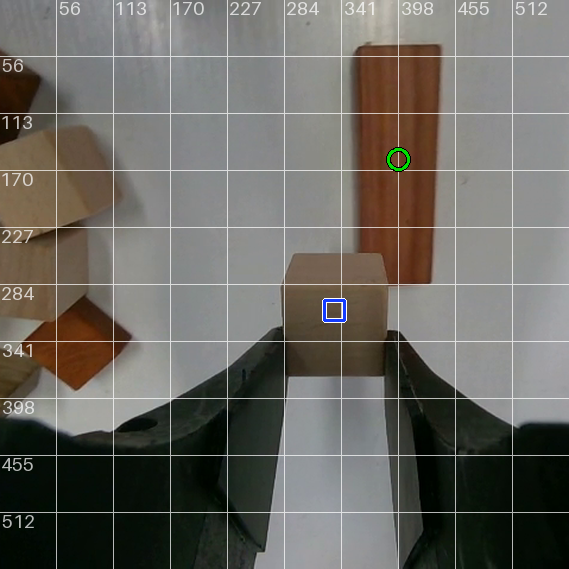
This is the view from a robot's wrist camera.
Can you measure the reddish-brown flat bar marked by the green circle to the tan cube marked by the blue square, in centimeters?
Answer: 7.1 centimetres.
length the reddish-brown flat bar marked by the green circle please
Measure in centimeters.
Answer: 8.8 centimetres.
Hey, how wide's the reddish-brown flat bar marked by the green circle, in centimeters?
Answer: 3.0 centimetres.
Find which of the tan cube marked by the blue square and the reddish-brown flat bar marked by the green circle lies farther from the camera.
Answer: The reddish-brown flat bar.
